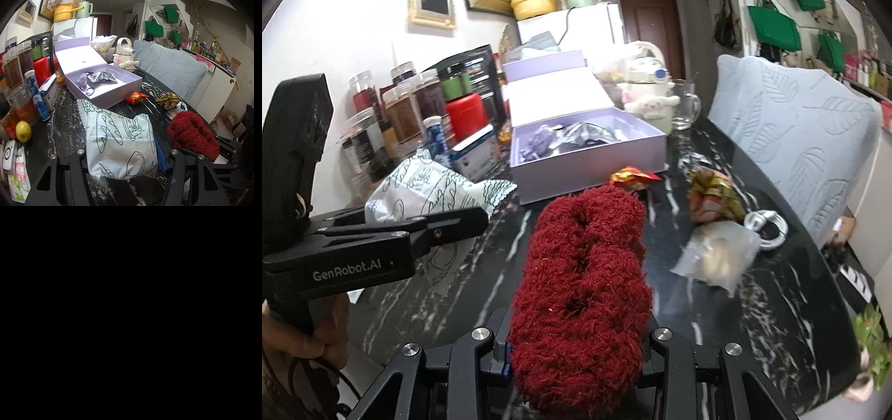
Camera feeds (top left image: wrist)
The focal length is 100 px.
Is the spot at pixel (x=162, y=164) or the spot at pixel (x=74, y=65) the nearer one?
the spot at pixel (x=162, y=164)
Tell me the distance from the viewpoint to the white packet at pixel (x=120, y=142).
2.6 inches
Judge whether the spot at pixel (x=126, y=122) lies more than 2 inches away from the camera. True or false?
true
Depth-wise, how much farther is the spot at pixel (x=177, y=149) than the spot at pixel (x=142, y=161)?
2.3 inches
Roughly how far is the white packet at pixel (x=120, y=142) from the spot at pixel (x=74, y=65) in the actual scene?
16.7 inches
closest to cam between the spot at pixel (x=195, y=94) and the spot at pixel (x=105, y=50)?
the spot at pixel (x=105, y=50)
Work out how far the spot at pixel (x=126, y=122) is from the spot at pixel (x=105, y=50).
24.7 inches
